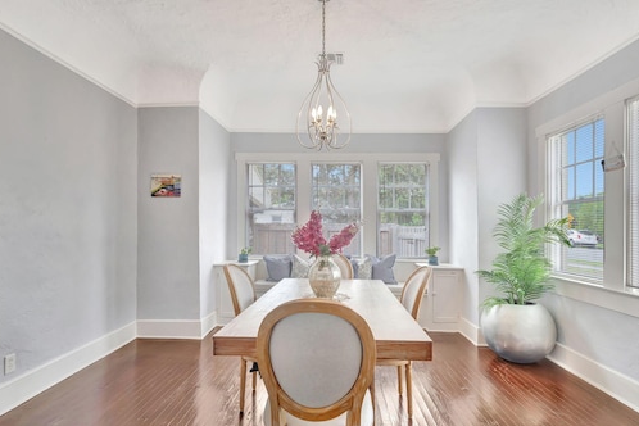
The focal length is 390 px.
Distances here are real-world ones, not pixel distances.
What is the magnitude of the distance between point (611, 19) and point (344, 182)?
3.32 metres

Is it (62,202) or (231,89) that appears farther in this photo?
(231,89)

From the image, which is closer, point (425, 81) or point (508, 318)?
point (508, 318)

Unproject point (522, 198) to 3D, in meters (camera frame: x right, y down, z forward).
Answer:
(1.99, -0.14, 3.86)

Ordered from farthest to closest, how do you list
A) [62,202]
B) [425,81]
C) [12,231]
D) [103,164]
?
[425,81]
[103,164]
[62,202]
[12,231]

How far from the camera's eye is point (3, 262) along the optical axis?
265 centimetres

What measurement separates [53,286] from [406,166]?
4.32 metres

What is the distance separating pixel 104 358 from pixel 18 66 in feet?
8.38

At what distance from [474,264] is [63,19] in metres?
4.44

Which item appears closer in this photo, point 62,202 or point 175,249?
point 62,202

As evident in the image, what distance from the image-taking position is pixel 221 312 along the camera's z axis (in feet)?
16.0

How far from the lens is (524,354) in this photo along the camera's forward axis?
3475 mm

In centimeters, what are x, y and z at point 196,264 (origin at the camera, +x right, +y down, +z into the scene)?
(-137, 59, 437)

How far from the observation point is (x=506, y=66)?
4210 millimetres

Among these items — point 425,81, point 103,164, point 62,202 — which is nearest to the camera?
point 62,202

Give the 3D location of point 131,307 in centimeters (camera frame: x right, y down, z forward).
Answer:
(-206, 104, 427)

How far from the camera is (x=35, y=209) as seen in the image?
2.95m

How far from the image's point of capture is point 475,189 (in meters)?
4.37

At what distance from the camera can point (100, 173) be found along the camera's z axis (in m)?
3.82

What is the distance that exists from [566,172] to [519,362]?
1.86m

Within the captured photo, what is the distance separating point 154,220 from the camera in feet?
14.4

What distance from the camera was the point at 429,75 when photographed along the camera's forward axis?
4616 mm

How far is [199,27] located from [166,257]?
236 centimetres
